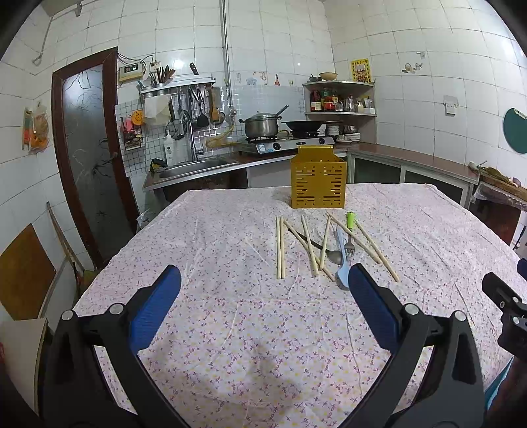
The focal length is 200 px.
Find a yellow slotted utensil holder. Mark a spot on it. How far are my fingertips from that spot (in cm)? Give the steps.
Where the fingertips would meet: at (262, 263), depth ≈ 13.1 cm
Yellow slotted utensil holder: at (318, 179), depth ≈ 52.9 cm
Ahead = object depth - fingertip depth = 52.9 - 13.1 = 39.8 cm
Right of the fingertips ≈ 14.9 cm
Down from the fingertips ≈ -11.7 cm
Straight-line distance = sqrt(ahead^2 + right^2 + down^2) = sqrt(39.8^2 + 14.9^2 + (-11.7)^2) = 44.1 cm
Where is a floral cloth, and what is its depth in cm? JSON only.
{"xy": [230, 329], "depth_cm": 23.5}
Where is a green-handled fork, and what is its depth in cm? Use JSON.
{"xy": [350, 219], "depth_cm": 46.4}
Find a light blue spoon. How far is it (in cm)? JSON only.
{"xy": [343, 276], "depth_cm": 29.9}
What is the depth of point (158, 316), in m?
0.076
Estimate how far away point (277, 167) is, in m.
1.356
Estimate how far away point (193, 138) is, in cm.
139.1
